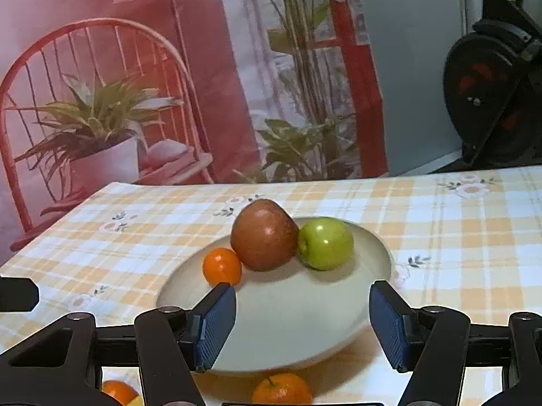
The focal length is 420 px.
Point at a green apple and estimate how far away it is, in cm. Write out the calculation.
Pixel: (326, 239)
Edge pixels: (298, 243), (353, 243)
Size in pixels = 353 - 298 = 55 px
True size: about 4.6 cm
Distance = focal length * true size / size in pixels = 420 * 4.6 / 55 = 35.1 cm
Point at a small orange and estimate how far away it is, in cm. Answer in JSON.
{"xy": [221, 267], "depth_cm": 35.3}
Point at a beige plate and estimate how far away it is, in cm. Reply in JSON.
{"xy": [298, 314], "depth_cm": 31.6}
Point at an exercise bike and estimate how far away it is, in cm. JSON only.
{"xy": [515, 96], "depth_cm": 115.5}
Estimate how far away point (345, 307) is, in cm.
31.0
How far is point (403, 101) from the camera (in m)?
1.519
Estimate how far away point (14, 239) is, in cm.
66.7
